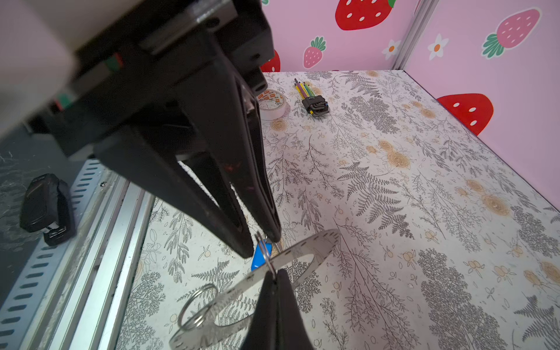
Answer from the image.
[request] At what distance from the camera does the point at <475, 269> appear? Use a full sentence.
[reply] The point at <475, 269> has a depth from the camera of 285 millimeters.
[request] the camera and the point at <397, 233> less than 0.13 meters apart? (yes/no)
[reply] no
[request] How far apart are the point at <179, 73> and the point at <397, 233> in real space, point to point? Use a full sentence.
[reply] The Euclidean distance from the point at <179, 73> to the point at <397, 233> measures 356 millimeters.
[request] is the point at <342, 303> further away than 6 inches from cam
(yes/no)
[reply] yes
